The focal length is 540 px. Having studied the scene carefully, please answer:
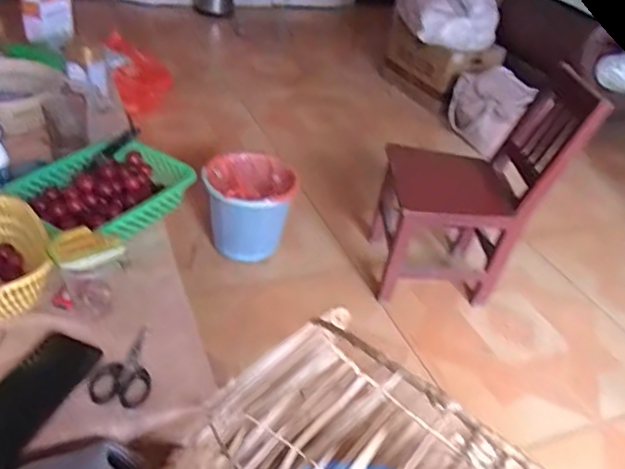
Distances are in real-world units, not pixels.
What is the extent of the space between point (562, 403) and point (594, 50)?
1.333m

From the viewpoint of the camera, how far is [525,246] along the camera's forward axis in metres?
1.637

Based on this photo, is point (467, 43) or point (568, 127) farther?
point (467, 43)

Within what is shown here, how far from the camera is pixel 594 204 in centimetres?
199.1

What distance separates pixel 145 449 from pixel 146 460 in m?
0.011

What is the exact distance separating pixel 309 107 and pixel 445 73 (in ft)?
1.943

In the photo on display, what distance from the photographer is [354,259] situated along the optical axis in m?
1.583

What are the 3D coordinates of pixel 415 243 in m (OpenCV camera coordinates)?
(0.269, 0.023, 1.435)

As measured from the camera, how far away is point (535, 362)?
131.0 cm

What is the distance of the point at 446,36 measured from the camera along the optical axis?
7.088 ft

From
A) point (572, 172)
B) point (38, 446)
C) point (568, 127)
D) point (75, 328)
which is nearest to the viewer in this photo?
point (38, 446)

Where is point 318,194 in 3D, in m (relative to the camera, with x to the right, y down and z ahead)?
(0.023, -0.151, 2.021)

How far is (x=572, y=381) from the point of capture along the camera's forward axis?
1275mm

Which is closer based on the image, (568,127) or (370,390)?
(370,390)

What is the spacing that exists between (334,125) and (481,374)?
1.092m

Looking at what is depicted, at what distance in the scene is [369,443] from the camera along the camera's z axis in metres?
0.843

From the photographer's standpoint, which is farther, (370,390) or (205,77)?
(205,77)

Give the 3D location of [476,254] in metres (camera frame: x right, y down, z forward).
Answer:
(0.451, 0.055, 1.519)

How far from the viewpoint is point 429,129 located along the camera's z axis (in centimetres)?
220.2

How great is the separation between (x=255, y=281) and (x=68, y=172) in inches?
25.00

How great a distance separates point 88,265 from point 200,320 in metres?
0.627

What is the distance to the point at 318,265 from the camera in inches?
56.83

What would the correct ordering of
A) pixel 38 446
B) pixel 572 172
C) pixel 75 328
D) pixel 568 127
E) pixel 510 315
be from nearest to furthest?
pixel 38 446 < pixel 75 328 < pixel 568 127 < pixel 510 315 < pixel 572 172
